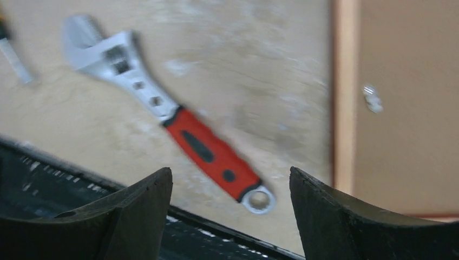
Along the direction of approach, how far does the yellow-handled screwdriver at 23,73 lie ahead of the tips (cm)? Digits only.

12.4

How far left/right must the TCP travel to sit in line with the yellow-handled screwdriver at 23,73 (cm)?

left 21.2

